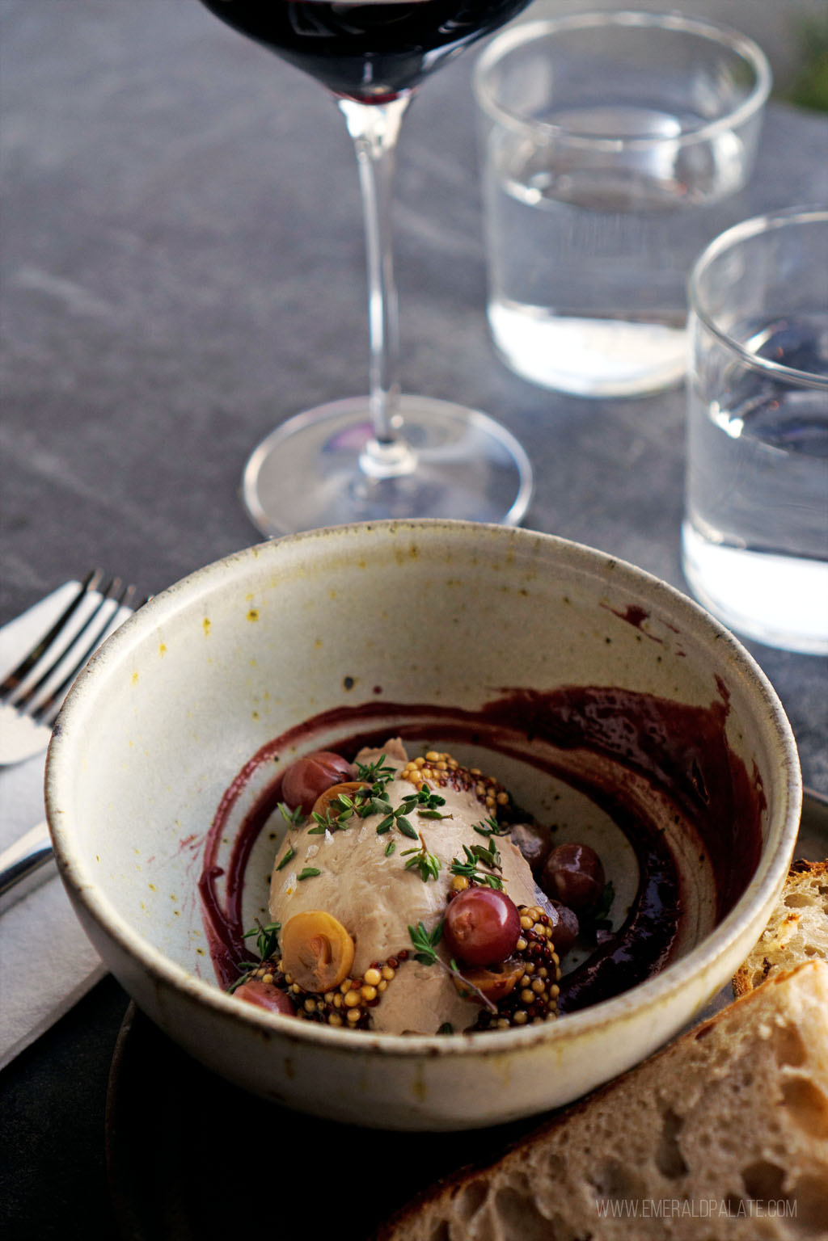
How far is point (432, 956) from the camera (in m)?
0.486
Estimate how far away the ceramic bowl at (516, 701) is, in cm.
51.6
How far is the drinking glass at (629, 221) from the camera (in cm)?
66.6
